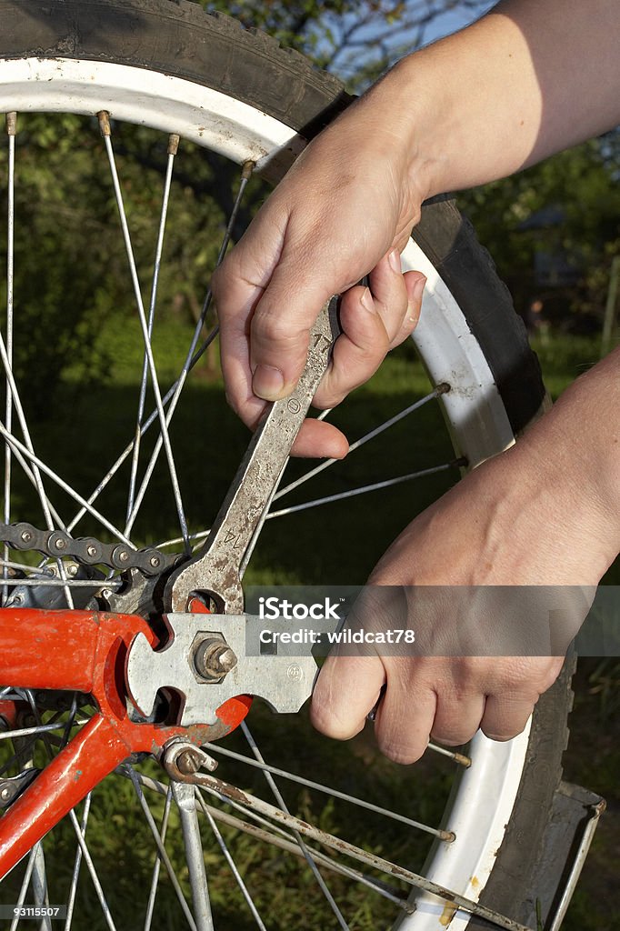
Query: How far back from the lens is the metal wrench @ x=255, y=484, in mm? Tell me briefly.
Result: From the lens, the metal wrench @ x=255, y=484 is about 610 millimeters away.
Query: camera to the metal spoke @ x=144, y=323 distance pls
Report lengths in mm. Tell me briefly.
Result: The metal spoke @ x=144, y=323 sits 669 millimeters from the camera.
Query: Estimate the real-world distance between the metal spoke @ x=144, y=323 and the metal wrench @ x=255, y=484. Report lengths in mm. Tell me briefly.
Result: Taking depth into account, the metal spoke @ x=144, y=323 and the metal wrench @ x=255, y=484 are 103 millimeters apart.
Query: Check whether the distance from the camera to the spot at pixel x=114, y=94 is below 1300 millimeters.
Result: Yes.
